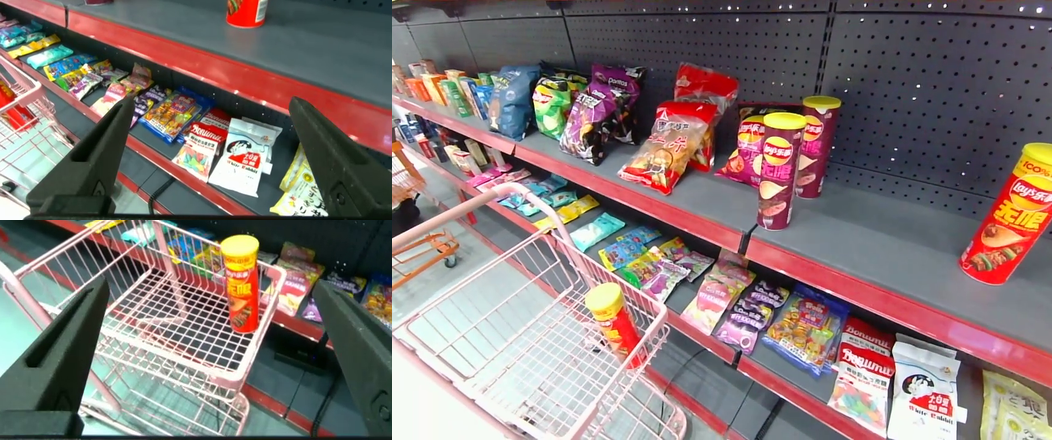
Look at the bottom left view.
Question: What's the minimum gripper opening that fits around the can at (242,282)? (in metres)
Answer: roughly 0.061 metres

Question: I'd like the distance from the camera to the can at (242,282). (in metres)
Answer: roughly 0.494 metres

